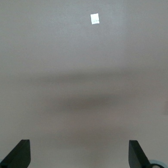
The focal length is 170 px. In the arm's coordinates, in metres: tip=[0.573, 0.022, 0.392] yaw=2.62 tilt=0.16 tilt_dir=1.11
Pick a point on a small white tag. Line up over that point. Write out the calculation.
Small white tag: at (95, 19)
Going straight down, the gripper lands at: (86, 69)
Offset right in the picture ≈ 0.030 m
Offset up in the picture ≈ 0.156 m
Picture right, in the arm's axes = (cos(yaw), sin(yaw)) = (cos(2.62), sin(2.62)) = (-0.867, 0.498)
Picture up, in the arm's axes = (-sin(yaw), cos(yaw)) = (-0.498, -0.867)
Move = offset right × picture right + offset up × picture up = 0.030 × (-0.867, 0.498) + 0.156 × (-0.498, -0.867) = (-0.104, -0.120) m
New position = tip + move = (0.573, 0.022) + (-0.104, -0.120) = (0.469, -0.098) m
Length of the move = √((-0.104)² + (-0.120)²) = 0.159 m
Lined up already (within 0.02 m)? 0.159 ≥ 0.02, so no
